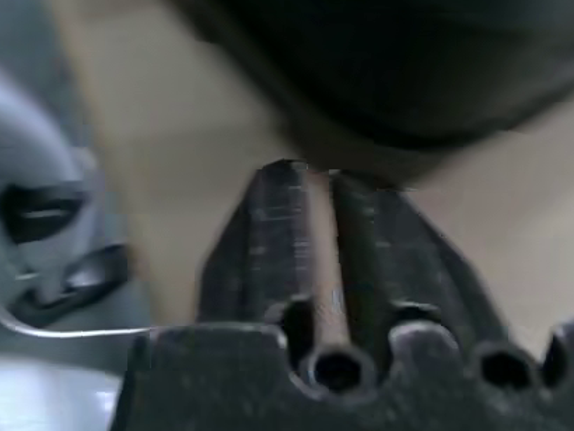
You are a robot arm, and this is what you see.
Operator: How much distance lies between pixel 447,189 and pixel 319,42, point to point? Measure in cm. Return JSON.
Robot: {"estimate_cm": 5.6}
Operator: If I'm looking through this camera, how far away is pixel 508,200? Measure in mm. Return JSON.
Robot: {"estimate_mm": 155}
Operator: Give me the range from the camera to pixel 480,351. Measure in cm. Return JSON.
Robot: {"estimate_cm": 6.1}
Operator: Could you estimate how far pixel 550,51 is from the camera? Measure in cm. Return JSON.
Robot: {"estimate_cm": 10.7}
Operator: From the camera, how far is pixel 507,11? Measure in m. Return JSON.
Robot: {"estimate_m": 0.097}
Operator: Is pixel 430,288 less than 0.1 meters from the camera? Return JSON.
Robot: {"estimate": true}
